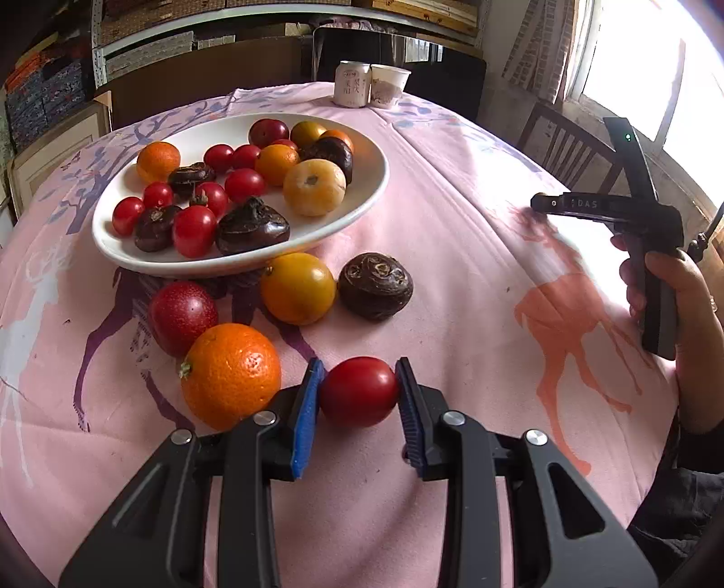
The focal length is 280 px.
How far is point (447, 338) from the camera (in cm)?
15.2
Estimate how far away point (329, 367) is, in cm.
13.5
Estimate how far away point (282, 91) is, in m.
0.47
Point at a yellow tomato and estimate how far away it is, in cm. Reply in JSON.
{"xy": [298, 287], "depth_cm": 12.6}
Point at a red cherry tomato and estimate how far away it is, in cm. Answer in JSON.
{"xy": [359, 391], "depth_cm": 9.7}
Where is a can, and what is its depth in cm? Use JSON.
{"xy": [351, 84], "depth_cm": 38.2}
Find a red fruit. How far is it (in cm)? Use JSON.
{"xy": [181, 317], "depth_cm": 10.9}
